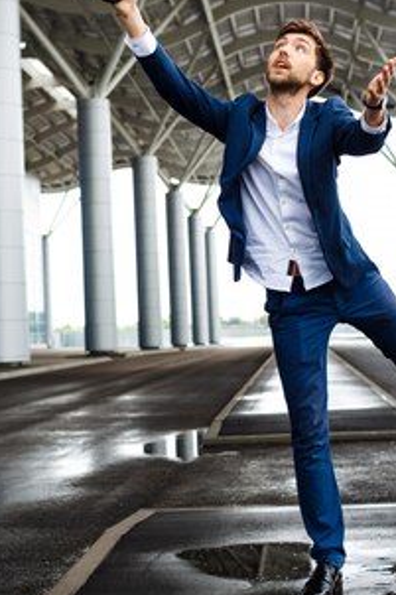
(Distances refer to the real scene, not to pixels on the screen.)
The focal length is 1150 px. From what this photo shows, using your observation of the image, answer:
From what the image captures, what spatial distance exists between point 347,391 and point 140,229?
149 feet

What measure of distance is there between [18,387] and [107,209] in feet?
74.8

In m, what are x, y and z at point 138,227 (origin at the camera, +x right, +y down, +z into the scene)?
(-3.09, -3.66, 59.97)

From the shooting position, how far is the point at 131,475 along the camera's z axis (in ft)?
27.2

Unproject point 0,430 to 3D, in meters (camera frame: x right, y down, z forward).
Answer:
(-2.18, 1.47, 12.83)

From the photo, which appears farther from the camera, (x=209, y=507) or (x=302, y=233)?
(x=209, y=507)

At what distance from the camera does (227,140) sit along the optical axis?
14.5ft

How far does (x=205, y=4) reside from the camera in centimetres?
4665

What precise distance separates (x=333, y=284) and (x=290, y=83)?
0.78 meters

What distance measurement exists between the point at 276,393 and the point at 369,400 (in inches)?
141

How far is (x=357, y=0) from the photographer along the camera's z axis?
2001 inches

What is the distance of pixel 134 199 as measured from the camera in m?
61.8

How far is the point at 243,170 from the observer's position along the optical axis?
437cm

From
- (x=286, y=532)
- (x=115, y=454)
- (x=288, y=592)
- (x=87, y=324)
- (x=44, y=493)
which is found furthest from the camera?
(x=87, y=324)

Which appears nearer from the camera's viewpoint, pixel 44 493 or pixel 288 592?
pixel 288 592

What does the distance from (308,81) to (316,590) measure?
1.88m

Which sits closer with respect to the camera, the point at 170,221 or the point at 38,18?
the point at 38,18

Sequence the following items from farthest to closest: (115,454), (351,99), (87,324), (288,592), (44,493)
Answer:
(351,99) → (87,324) → (115,454) → (44,493) → (288,592)

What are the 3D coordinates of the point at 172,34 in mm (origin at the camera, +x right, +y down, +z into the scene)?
(-1145, -11791, 50999)

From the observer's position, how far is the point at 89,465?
905 cm

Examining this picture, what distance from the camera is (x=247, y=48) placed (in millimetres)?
60610

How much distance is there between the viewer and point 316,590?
13.0 feet

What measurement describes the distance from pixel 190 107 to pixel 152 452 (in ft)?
18.9
